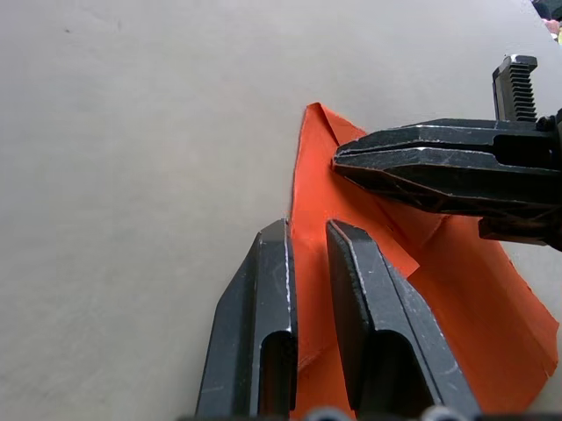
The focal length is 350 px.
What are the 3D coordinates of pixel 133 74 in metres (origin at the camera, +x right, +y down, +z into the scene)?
(-0.048, -0.044, 0.110)

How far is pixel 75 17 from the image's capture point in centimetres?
10.8

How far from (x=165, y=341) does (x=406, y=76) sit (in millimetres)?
199

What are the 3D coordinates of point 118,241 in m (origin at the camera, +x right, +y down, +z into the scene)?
(-0.043, 0.008, 0.090)

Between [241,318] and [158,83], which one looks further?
[158,83]

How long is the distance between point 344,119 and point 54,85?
0.109 metres

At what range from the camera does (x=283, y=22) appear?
165 millimetres

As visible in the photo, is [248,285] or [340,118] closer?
[248,285]

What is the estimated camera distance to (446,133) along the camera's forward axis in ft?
0.402

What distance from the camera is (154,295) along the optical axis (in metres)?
0.089

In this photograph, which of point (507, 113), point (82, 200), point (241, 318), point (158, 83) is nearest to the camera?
point (241, 318)

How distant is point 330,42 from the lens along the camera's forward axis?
0.179m

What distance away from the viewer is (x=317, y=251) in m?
0.109

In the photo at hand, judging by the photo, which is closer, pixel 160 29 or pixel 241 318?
pixel 241 318

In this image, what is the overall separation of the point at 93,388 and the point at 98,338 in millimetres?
11

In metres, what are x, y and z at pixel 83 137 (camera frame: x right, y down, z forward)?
(-0.054, -0.020, 0.094)

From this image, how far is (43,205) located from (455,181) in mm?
123

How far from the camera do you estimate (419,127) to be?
0.413ft

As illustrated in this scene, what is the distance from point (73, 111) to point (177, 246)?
48mm

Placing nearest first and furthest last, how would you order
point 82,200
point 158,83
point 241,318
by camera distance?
point 241,318, point 82,200, point 158,83

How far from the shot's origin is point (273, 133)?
0.131m

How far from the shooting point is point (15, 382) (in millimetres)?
70
